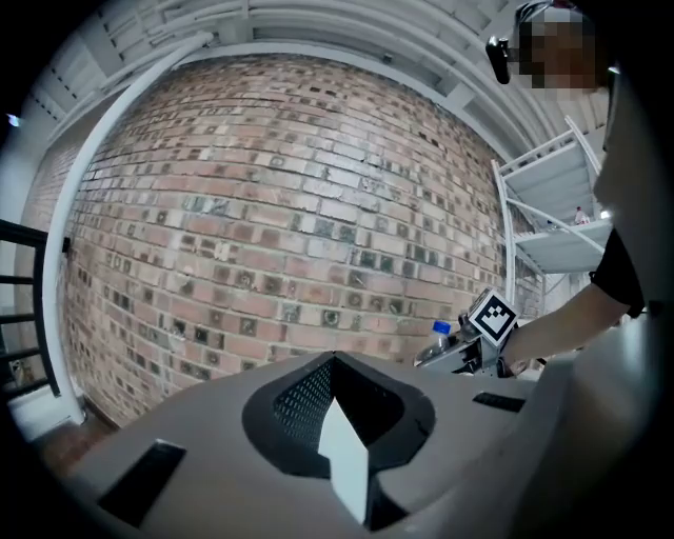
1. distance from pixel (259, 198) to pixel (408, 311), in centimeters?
56.6 cm
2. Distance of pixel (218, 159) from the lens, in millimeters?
389 mm
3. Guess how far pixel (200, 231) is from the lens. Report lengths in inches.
14.4 in
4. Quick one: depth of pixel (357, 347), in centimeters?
43.2 cm
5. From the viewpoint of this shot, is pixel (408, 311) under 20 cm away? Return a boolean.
false
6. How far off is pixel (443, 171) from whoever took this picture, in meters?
0.582 m
